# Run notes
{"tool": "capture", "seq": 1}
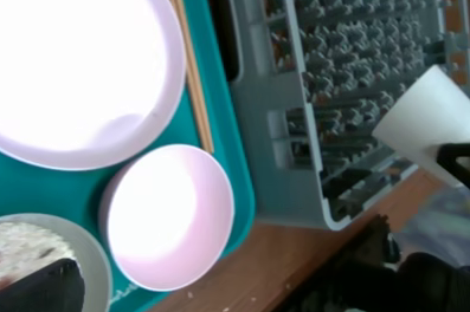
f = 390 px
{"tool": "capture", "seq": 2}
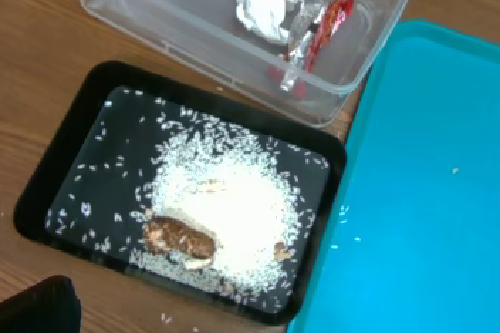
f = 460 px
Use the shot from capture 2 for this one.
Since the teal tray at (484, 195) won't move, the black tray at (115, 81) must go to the right in the image to meet it.
